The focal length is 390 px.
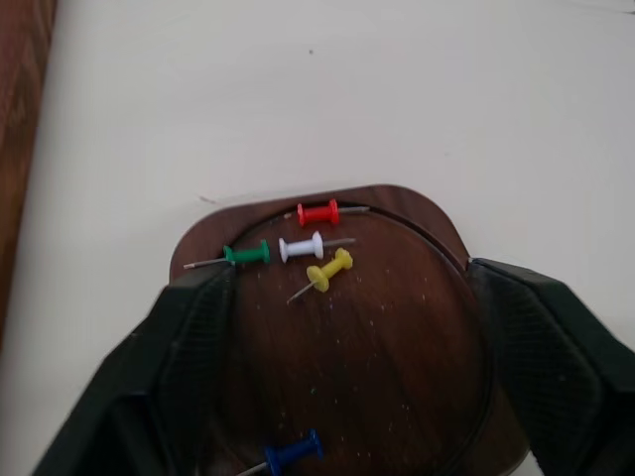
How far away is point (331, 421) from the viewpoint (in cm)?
9.6

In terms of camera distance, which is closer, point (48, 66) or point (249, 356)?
point (249, 356)

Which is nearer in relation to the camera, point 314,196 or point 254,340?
point 254,340

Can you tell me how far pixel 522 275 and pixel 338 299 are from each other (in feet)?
0.162

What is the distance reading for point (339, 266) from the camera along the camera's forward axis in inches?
4.62

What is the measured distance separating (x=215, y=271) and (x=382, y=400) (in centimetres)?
5.4

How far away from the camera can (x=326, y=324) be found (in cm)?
10.9

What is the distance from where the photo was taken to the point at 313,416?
0.317 ft

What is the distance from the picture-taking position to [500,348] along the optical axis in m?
0.089

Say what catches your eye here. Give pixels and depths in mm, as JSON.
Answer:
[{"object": "small reddish-brown tray", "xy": [387, 377], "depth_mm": 104}]

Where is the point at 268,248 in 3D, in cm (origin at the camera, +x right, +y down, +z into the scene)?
(-1.3, 0.3, 11.7)

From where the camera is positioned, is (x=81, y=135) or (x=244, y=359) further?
(x=81, y=135)

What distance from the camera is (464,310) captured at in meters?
0.116

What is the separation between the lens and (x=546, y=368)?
0.069 m

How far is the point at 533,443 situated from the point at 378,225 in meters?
0.072

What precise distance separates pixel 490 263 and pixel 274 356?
0.061 metres

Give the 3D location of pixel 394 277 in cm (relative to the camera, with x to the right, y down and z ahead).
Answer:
(2.5, 1.2, 11.9)

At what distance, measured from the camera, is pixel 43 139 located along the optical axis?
13.5 cm
